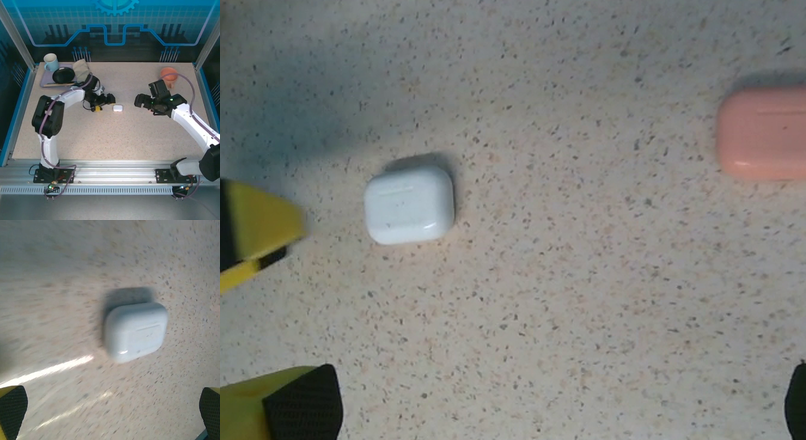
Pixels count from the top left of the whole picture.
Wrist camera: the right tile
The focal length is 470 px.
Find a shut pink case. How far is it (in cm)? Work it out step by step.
Pixel: (786, 130)
Opposite edges: (786, 86), (786, 179)
Size in the image = 179 - 86 = 93 px
Actual size ≈ 4.3 cm
Distance from the camera = focal length × actual size / size in the image = 470 × 4.3 / 93 = 21.7 cm
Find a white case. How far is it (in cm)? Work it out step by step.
Pixel: (408, 204)
Opposite edges: (364, 207), (453, 199)
Size in the image = √((453 - 364)² + (207 - 199)²) = 89 px
Actual size ≈ 5.6 cm
Distance from the camera = focal length × actual size / size in the image = 470 × 5.6 / 89 = 29.6 cm
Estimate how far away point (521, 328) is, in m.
0.271
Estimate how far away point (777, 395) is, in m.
0.226
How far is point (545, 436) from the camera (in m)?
0.263
